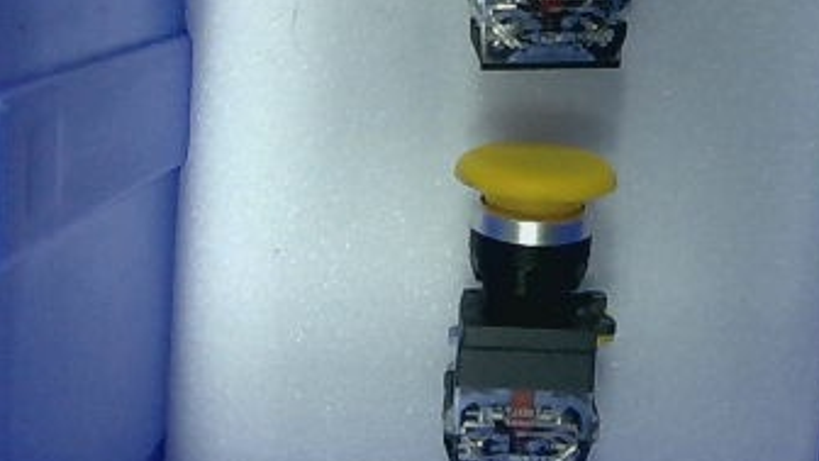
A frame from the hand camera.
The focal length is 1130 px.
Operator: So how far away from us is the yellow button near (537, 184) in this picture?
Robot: 256 mm
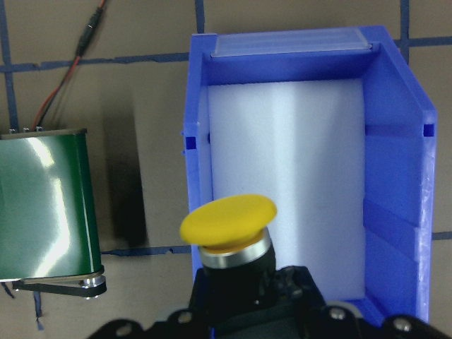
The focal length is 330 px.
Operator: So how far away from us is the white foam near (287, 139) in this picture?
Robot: 371 mm
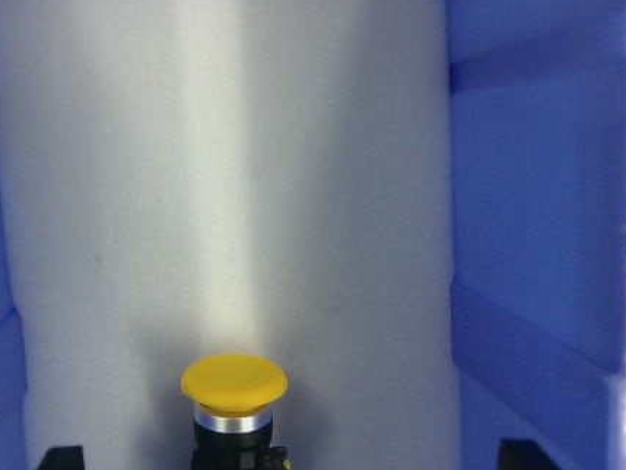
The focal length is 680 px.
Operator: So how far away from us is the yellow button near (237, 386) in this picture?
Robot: 244 mm
